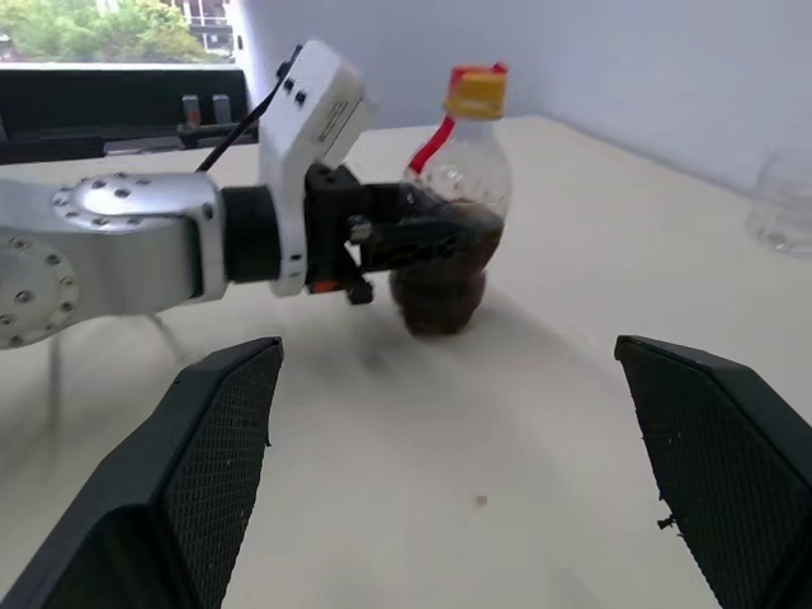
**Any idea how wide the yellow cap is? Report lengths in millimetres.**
28 millimetres

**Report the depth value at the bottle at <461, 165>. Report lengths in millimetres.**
267 millimetres

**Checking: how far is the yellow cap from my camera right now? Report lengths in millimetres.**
246 millimetres

